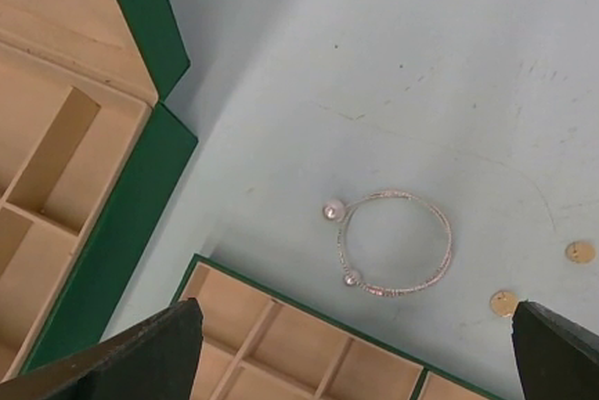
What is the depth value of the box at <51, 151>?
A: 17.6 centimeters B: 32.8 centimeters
B

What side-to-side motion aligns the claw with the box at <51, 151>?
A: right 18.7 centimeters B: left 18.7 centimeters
B

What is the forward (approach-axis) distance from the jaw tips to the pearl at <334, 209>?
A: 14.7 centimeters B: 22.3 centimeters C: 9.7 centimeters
A

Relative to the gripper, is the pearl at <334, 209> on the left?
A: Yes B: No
A

